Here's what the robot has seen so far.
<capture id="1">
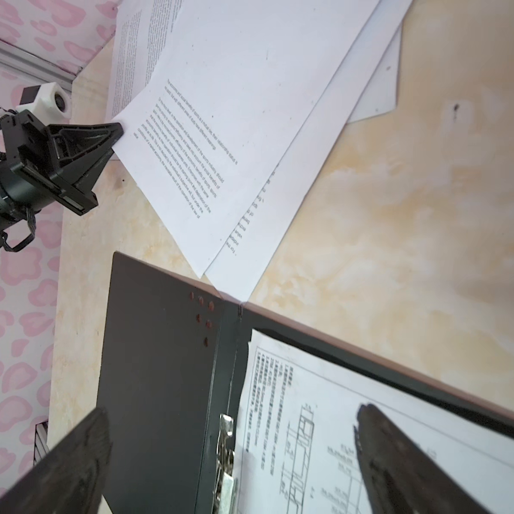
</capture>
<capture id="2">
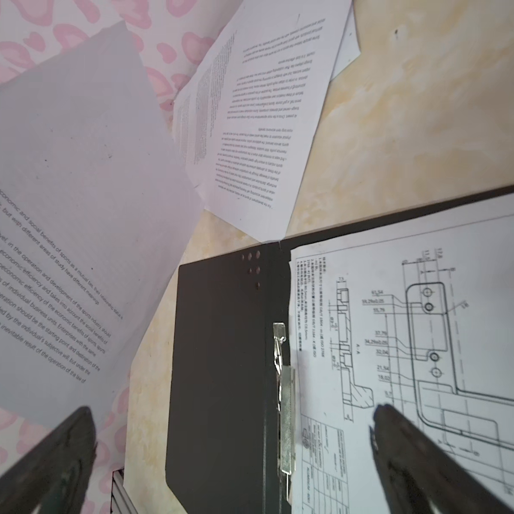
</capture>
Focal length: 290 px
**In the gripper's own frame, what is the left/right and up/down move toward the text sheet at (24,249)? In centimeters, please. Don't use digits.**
Twelve centimetres left; two centimetres up

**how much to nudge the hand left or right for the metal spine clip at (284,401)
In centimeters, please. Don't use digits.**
Five centimetres right

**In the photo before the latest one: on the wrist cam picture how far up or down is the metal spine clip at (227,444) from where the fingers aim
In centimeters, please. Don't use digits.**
Fourteen centimetres down

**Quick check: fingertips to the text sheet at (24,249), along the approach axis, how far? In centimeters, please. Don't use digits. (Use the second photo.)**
Nine centimetres

